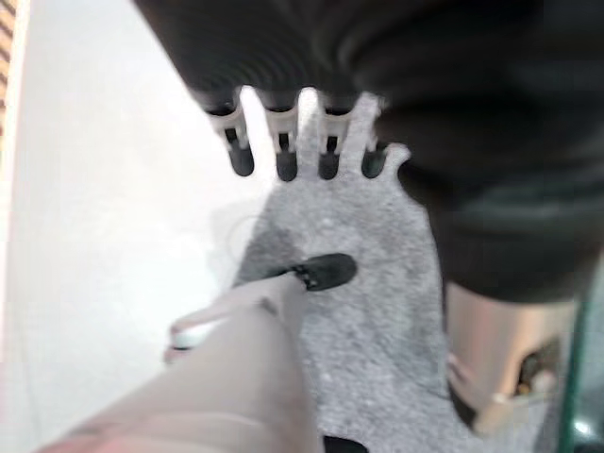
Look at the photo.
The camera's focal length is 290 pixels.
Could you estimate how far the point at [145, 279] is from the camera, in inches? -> 25.8 in.
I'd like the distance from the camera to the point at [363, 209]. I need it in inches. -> 25.2 in.
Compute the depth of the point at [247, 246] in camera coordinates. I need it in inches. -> 25.3 in.
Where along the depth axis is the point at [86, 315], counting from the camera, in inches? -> 25.8 in.
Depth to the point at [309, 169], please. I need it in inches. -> 25.7 in.
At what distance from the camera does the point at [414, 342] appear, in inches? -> 24.2 in.
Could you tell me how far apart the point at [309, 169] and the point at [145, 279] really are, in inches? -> 17.1 in.
